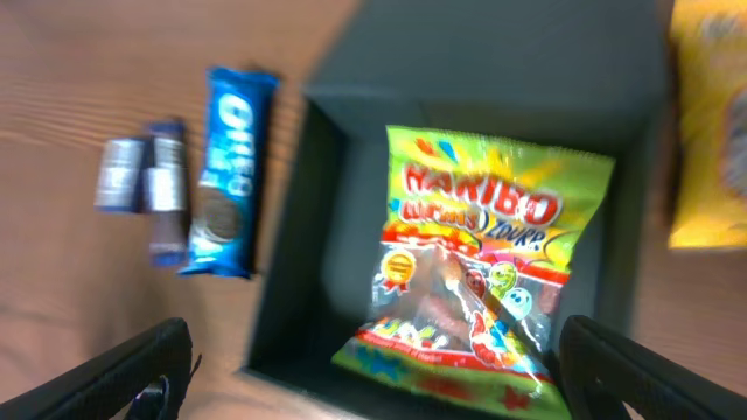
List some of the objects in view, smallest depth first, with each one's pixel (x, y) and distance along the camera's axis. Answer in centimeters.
1. black box: [584, 75], 19.5 cm
2. yellow snack bag: [710, 37], 22.5 cm
3. Haribo candy bag: [480, 235], 24.6 cm
4. blue Oreo packet: [222, 235], 30.0 cm
5. small chocolate bar: [167, 203], 34.1 cm
6. small chocolate bar: [124, 161], 37.1 cm

